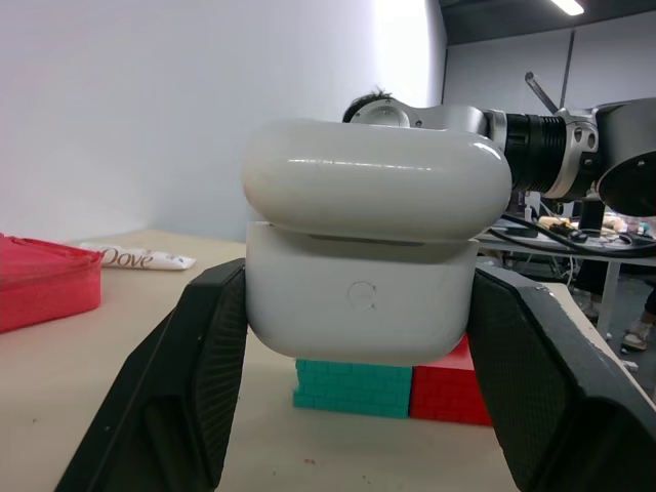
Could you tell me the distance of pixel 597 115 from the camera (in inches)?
10.87

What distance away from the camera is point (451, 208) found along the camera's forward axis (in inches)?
2.88

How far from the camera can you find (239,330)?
86 mm

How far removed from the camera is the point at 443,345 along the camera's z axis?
8.6 centimetres

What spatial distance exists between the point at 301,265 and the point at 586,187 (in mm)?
278

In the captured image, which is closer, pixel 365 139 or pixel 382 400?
pixel 365 139

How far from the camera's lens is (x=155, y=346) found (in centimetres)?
6.6

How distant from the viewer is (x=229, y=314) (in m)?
0.080

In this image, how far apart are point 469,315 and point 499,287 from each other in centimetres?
1.4

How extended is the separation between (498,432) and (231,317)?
58 mm

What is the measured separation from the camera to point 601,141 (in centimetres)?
27.1

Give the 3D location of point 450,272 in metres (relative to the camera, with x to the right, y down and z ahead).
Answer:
(0.026, 0.005, 0.083)

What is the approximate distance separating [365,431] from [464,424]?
64 mm

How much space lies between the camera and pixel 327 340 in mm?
87

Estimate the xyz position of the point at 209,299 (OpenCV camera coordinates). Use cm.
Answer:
(-2.2, 1.0, 7.5)

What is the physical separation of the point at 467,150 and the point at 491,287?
0.096ft

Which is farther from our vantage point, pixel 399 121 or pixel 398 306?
pixel 399 121

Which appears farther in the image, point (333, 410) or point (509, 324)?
point (333, 410)

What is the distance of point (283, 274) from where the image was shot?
3.35 inches

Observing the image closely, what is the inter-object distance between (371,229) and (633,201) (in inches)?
11.32

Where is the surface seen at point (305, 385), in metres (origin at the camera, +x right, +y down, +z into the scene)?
(-0.011, 0.084, 0.245)
